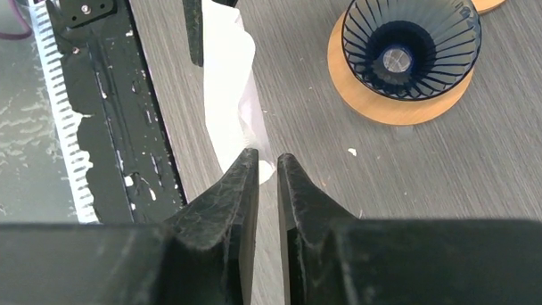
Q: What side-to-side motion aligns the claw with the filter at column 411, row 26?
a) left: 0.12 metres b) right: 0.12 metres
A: b
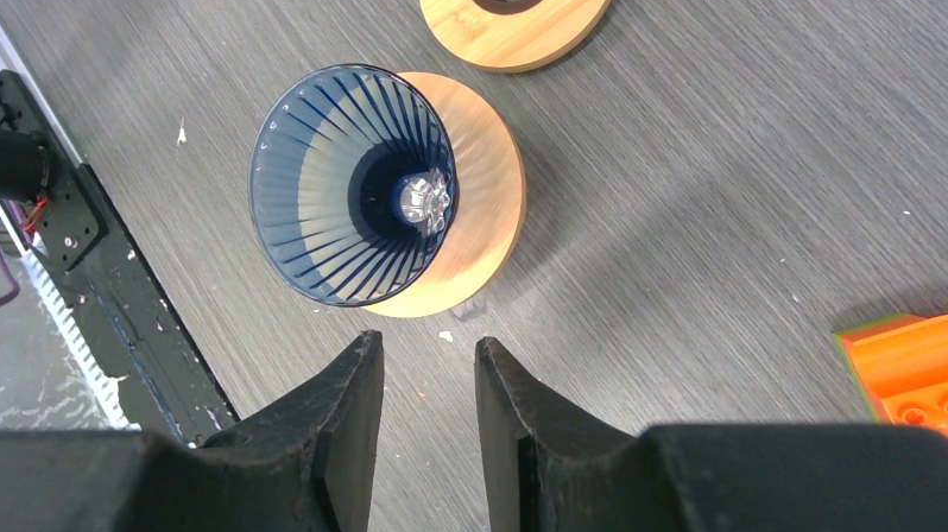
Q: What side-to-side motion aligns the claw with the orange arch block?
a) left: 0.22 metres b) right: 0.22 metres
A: b
